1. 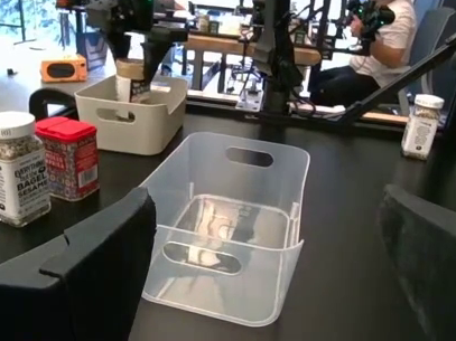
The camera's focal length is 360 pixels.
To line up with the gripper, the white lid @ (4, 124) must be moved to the right in this image.
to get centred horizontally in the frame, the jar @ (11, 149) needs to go right.
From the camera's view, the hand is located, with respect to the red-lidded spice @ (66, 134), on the right.
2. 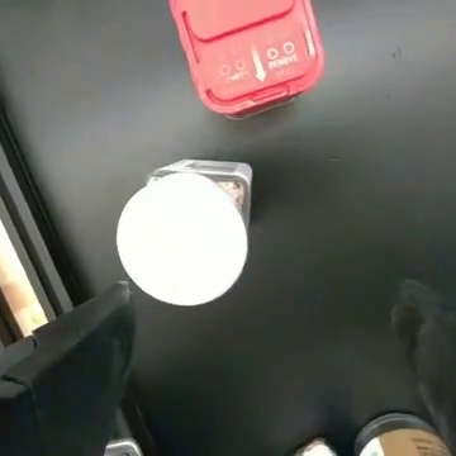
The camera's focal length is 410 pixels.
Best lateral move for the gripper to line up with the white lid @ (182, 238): left.
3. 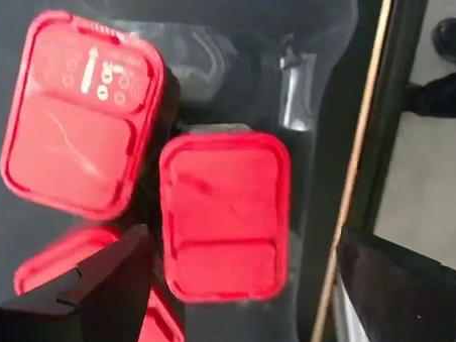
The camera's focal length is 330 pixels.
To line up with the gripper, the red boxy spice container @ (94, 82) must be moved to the right in this image.
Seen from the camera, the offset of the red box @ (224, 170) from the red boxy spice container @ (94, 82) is 4.6 centimetres to the right, 3.1 centimetres down and 0.4 centimetres forward.
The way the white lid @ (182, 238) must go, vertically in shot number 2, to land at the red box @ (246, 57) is up.
